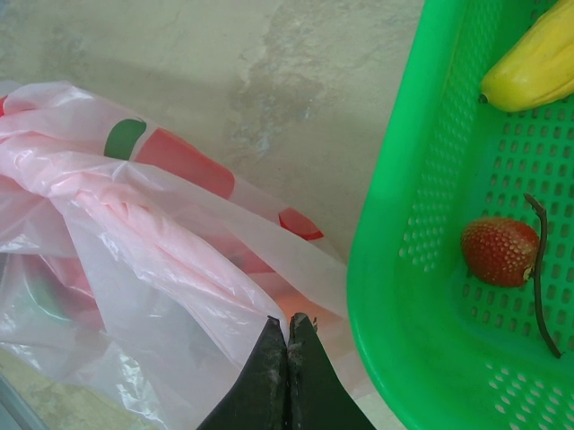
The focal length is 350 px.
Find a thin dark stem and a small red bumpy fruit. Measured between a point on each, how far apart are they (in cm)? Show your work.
Thin dark stem: pixel (536, 206), depth ≈ 16.7 cm
Small red bumpy fruit: pixel (499, 245), depth ≈ 17.5 cm
Offset across the image ≈ 2.4 cm
Depth offset = 17.5 - 16.7 = 0.8 cm
Straight-line distance = sqrt(offset across the image^2 + depth offset^2) = sqrt(2.4^2 + 0.8^2) = 2.5 cm
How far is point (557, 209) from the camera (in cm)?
19.9
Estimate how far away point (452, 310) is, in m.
0.208
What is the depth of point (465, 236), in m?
0.193
